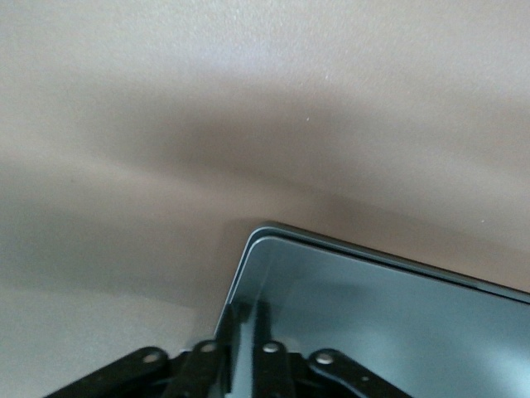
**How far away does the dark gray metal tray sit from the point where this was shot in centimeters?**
18.3

